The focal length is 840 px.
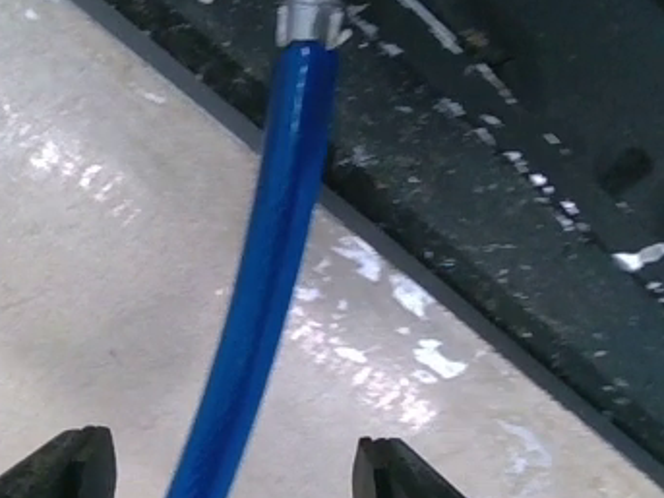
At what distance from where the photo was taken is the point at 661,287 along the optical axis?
0.626 feet

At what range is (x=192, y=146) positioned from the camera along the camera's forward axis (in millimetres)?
185

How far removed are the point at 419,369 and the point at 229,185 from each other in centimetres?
6.4

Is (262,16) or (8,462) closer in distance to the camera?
(262,16)

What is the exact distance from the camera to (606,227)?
185 millimetres

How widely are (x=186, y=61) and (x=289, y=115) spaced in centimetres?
3.4

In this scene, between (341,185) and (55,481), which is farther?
(341,185)

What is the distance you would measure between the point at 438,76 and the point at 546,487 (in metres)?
0.11

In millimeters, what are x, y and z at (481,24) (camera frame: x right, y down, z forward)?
(29, -44, 170)

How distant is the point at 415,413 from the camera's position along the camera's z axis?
0.21m

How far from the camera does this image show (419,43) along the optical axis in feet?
0.57

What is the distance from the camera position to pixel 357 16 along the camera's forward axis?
0.563ft

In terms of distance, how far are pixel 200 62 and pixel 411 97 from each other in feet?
0.15

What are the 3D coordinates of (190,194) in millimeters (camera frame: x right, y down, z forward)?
(-32, -12, 190)

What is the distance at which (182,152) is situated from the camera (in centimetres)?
18.6

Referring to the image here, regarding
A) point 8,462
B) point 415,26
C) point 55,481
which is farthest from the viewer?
point 8,462

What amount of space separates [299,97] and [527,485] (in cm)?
12.0

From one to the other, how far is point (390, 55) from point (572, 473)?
0.378 ft

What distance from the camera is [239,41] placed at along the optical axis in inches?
6.93

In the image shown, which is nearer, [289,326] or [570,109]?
[570,109]

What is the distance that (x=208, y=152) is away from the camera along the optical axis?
0.609 ft

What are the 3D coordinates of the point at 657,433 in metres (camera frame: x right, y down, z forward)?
(0.079, 0.045, 0.207)

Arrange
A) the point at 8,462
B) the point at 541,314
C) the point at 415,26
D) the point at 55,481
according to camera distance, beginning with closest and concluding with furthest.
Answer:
the point at 55,481
the point at 415,26
the point at 541,314
the point at 8,462
